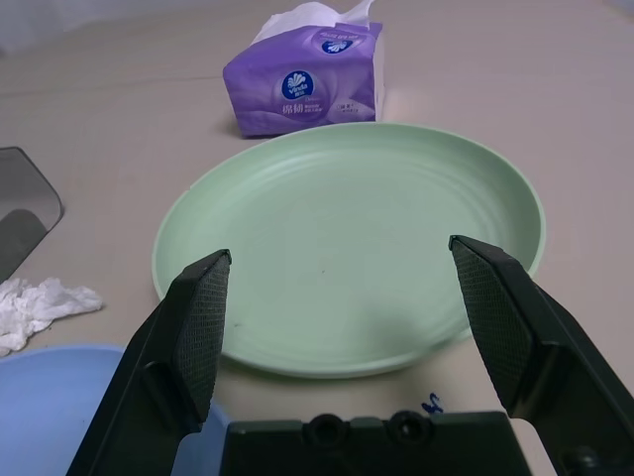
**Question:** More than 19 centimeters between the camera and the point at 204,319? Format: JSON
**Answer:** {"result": false}

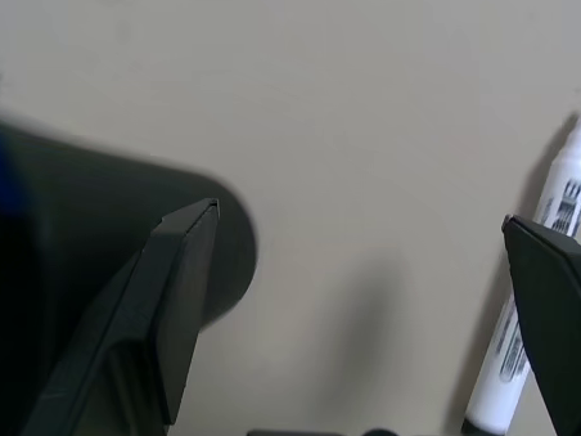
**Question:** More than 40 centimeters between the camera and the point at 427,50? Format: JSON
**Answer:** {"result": false}

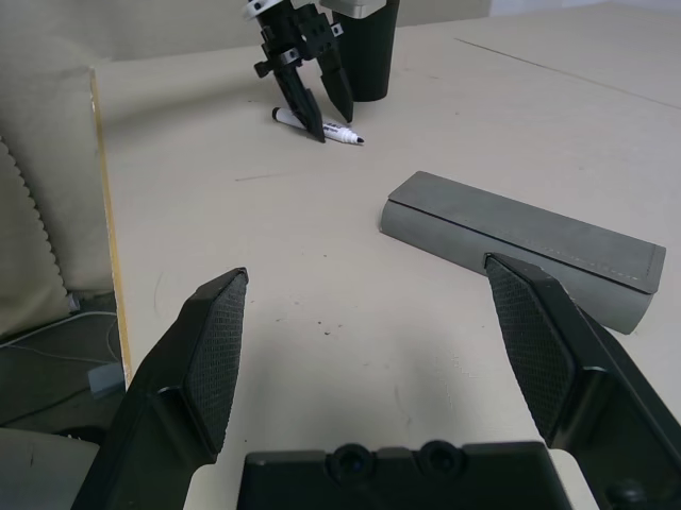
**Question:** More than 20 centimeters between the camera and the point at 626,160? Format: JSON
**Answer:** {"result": true}

